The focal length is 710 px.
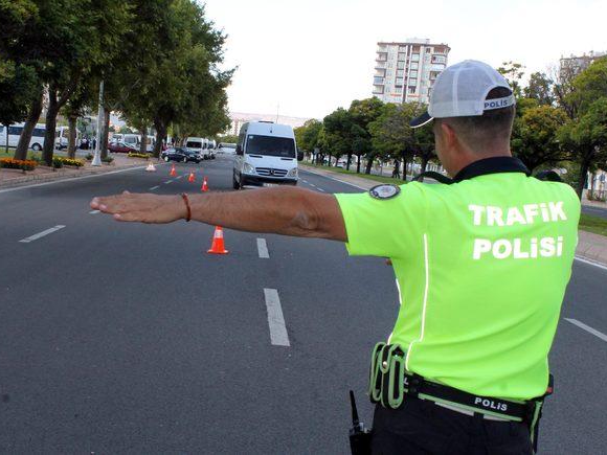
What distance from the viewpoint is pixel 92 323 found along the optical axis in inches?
254

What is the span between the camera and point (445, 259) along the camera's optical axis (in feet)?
5.82

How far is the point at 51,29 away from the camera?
2019cm

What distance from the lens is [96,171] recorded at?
113 ft

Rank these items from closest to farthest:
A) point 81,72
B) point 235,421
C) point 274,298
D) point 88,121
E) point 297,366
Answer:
point 235,421
point 297,366
point 274,298
point 81,72
point 88,121

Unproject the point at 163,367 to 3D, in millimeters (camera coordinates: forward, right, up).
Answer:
(5340, -1044, -1048)

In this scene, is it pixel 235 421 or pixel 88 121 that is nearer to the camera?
pixel 235 421

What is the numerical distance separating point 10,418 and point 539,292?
3430mm

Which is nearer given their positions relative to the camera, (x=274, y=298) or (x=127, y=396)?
(x=127, y=396)

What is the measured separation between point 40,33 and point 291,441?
1931 cm

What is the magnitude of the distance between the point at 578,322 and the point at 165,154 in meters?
61.8

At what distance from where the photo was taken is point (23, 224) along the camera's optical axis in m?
13.1

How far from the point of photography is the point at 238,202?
1824 mm

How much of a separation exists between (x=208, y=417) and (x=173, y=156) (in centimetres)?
6390

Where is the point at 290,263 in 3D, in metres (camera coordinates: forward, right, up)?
(11.14, -0.20, -0.56)

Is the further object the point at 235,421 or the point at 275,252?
the point at 275,252

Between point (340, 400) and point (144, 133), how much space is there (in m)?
65.2

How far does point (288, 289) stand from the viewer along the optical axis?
8853mm

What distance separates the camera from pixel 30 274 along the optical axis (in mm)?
8548

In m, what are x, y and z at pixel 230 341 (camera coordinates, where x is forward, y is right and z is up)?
(6.21, -0.63, -0.99)

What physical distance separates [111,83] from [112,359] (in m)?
29.3

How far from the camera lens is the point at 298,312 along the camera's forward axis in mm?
7587

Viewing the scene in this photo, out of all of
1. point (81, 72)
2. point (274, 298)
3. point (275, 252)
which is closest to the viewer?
point (274, 298)
